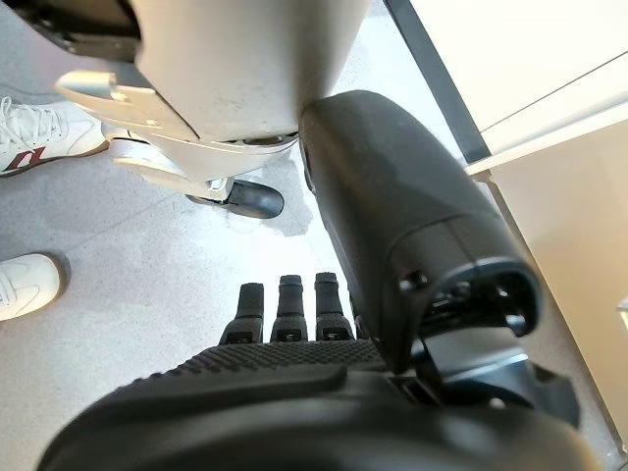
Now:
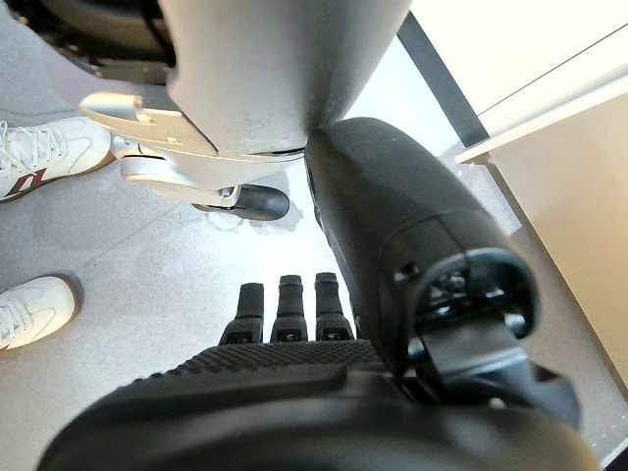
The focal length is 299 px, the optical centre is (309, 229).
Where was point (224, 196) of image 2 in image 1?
[213, 188]
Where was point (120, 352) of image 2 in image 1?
[100, 337]
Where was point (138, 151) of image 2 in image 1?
[127, 135]
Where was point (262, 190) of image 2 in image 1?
[256, 188]
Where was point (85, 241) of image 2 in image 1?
[77, 223]
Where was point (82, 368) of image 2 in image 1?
[61, 348]
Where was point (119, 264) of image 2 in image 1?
[108, 248]
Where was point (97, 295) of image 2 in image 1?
[83, 278]
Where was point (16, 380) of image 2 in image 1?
out of view
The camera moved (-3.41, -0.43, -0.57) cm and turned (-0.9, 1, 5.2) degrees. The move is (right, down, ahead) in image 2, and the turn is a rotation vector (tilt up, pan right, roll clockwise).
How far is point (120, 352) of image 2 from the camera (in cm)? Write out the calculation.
In image 1: (100, 337)
Lens distortion: small
With the camera's turn undone = (100, 337) rotated by (0.9, -1, -5.2) degrees = (104, 352)
Shift in x = 104 − 120 = -16 px
Pixels from centre = 104 − 309 = -205 px
Depth = (focal length × move right − pixels from centre × move ahead) ÷ shift = (299 × (-3.41) − (-205) × (-0.57)) ÷ (-16) = (-1019.59 − 116.85) ÷ (-16) = -1136.44 ÷ (-16) = 71.0 cm
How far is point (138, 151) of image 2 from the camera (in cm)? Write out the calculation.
In image 1: (127, 135)
Lens distortion: small
With the camera's turn undone = (127, 135) rotated by (0.9, -1, -5.2) degrees = (111, 146)
Shift in x = 111 − 138 = -27 px
Pixels from centre = 111 − 309 = -198 px
Depth = (focal length × move right − pixels from centre × move ahead) ÷ shift = (299 × (-3.41) − (-198) × (-0.57)) ÷ (-27) = (-1019.59 − 112.86) ÷ (-27) = -1132.45 ÷ (-27) = 41.9 cm
